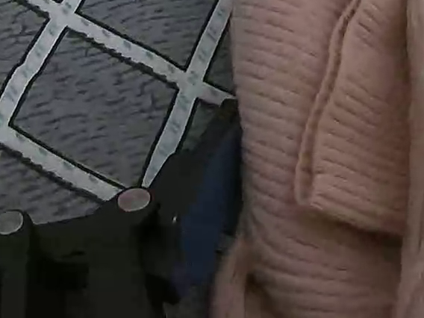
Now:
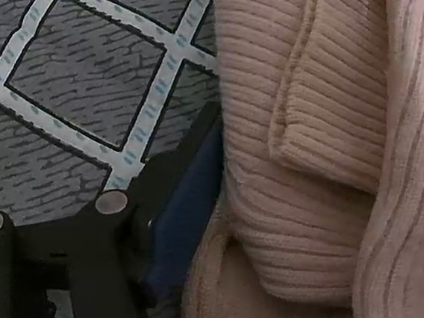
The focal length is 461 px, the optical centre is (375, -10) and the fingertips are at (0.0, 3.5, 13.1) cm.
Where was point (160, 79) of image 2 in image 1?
[173, 120]
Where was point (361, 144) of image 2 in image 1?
[387, 190]
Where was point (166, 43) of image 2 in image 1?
[178, 82]
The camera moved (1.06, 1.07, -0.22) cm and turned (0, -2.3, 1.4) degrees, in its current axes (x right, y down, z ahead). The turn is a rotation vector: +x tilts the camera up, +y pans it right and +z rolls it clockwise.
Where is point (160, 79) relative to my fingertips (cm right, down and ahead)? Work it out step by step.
Match in image 1: (173, 120)
Lens distortion: too large to triangulate
Estimated depth ≈ 11.1 cm
Right of the camera ≈ -5.7 cm
Down from the camera ≈ 2.3 cm
Offset = (right, down, depth) - fingertips = (-5.7, 2.3, 11.1) - (0.0, 3.5, 13.1) = (-5.7, -1.2, -2.0) cm
Would the fingertips close on that exact spot? no
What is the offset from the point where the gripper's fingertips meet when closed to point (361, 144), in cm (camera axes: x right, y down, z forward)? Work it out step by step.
Match in image 1: (387, 190)
Lens distortion: large, but it mostly cancels out here
Corrected for the turn = (387, 190) rotated by (0, 2.3, -1.4) degrees = (410, 190)
Parallax in x = 410 - 361 = 49 px
Pixels from centre = 410 - 375 = 35 px
Depth = (focal length · move right - pixels from centre · move ahead) / parallax = (461 · 1.06 - 35 · (-0.22)) / 49 = (488.66 - (-7.7)) / 49 = 496.36 / 49 = 10.1 cm
Right of the camera = (x - centre x) · depth / focal length = (361 - 375) · 10.1 / 461 = -0.3 cm
Down from the camera = (y - centre y) · depth / focal length = (144 - (-10)) · 10.1 / 461 = 3.4 cm
Offset = (right, down, depth) - fingertips = (-0.3, 3.4, 10.1) - (0.0, 3.5, 13.1) = (-0.3, -0.1, -3.0) cm
Would the fingertips close on that exact spot? maybe
